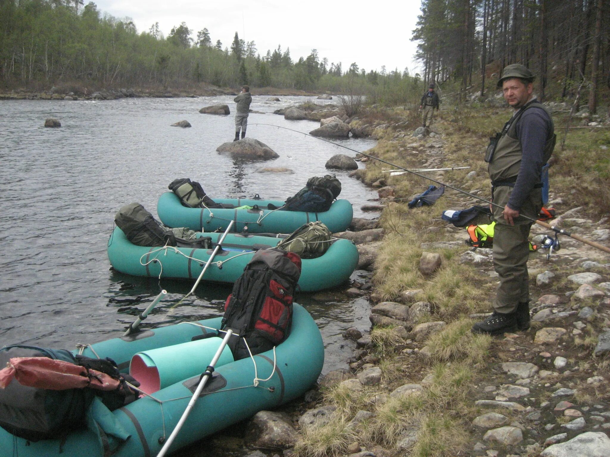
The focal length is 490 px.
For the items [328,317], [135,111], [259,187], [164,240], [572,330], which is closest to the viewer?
[572,330]

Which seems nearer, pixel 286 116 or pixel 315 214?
pixel 315 214

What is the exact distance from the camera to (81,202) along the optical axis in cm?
980

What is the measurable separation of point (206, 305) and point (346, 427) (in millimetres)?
3233

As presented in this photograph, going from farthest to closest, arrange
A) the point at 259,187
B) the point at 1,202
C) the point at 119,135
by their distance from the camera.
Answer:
the point at 119,135
the point at 259,187
the point at 1,202

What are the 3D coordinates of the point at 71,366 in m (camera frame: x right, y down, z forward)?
(-1.34, 0.80, 2.82)

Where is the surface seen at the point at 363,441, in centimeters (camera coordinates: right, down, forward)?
(37, 134, 309)

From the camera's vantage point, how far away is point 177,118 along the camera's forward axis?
26281 millimetres

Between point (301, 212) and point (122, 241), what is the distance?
293 cm

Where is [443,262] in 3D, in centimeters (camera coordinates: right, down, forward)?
(160, 39, 567)

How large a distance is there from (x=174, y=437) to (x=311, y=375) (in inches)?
51.2

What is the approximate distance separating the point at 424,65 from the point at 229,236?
1897 inches

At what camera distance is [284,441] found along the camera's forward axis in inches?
134

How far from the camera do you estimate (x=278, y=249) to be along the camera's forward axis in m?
4.77

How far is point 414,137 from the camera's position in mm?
16234

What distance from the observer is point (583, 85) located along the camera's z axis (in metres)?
12.3

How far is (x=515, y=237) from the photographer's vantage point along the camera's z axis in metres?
3.49

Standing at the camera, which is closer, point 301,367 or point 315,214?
point 301,367

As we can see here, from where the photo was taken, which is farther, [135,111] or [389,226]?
[135,111]

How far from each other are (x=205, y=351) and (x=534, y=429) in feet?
7.80

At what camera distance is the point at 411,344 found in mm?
4383

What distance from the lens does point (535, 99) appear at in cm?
351

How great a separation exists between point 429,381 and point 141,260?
426 cm
